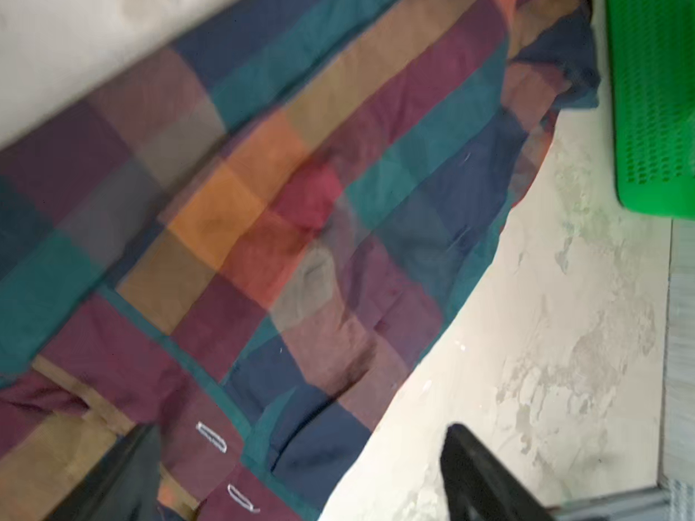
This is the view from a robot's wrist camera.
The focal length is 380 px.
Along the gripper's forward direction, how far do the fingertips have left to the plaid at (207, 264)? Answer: 12cm
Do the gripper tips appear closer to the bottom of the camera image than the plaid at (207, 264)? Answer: Yes
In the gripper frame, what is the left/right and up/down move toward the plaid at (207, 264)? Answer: Left by 5cm / down by 2cm
